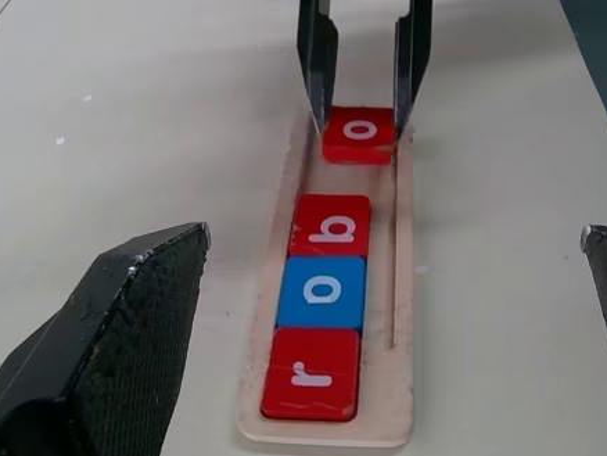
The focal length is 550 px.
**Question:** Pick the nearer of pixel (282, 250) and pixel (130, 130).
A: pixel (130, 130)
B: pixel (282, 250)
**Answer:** B

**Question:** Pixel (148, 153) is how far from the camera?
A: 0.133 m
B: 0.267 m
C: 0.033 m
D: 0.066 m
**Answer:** B

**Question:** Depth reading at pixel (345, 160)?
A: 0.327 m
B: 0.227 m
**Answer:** B

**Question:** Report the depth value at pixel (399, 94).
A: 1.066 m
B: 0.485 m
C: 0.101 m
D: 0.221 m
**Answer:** D

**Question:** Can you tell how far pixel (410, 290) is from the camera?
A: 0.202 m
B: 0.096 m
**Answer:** A

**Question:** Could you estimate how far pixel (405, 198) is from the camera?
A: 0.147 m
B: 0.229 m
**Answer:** B

